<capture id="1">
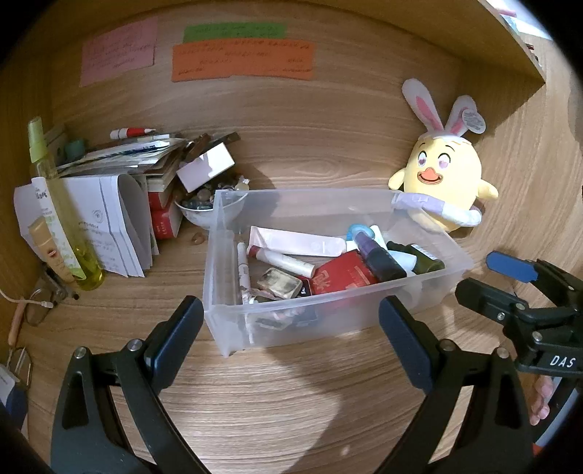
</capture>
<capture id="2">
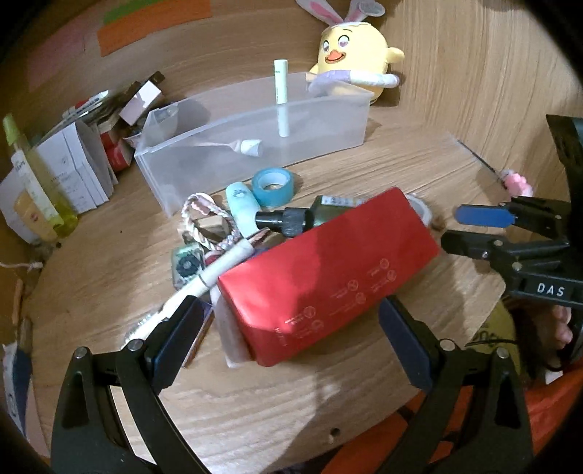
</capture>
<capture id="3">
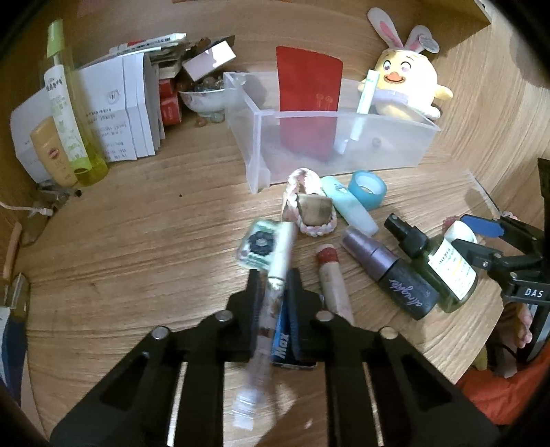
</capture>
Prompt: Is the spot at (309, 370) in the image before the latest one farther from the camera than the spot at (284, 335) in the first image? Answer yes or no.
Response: No.

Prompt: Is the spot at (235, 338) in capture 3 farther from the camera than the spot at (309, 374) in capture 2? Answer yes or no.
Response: No.

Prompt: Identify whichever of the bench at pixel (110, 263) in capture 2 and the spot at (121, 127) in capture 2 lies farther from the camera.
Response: The spot at (121, 127) in capture 2.

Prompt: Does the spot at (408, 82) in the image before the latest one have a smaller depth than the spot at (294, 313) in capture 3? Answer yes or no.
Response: No.

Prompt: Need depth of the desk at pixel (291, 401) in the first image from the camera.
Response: 0.143 m.

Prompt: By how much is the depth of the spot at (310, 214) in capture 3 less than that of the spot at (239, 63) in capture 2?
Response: 0.169 m.

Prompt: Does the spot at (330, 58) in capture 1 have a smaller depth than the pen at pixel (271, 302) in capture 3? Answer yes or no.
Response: No.

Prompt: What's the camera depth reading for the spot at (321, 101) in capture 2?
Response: 0.193 m.

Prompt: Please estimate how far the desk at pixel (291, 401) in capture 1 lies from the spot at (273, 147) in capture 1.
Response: 0.334 m.

